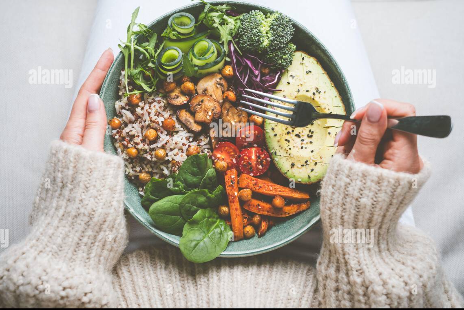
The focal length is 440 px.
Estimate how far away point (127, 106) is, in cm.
42.5
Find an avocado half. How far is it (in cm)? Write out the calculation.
Position in the image: (310, 138)
Edge pixels: (300, 182), (310, 56)
Size in pixels = sqrt((310 - 300)^2 + (182 - 56)^2) = 126 px
Physical size: about 12.0 cm
Distance = focal length * physical size / size in pixels = 440 * 12.0 / 126 = 41.9 cm
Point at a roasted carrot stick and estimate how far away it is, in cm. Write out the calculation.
Position in the image: (270, 188)
Edge pixels: (239, 180), (308, 198)
Size in pixels = sqrt((308 - 239)^2 + (198 - 180)^2) = 71 px
Physical size: about 6.8 cm
Distance = focal length * physical size / size in pixels = 440 * 6.8 / 71 = 42.1 cm
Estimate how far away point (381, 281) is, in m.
0.370
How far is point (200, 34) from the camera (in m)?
0.423
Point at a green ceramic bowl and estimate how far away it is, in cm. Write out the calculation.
Position in the image: (277, 230)
Edge pixels: (226, 0), (233, 255)
Size in pixels = sqrt((233 - 226)^2 + (255 - 0)^2) = 255 px
Physical size: about 24.0 cm
Distance = focal length * physical size / size in pixels = 440 * 24.0 / 255 = 41.4 cm
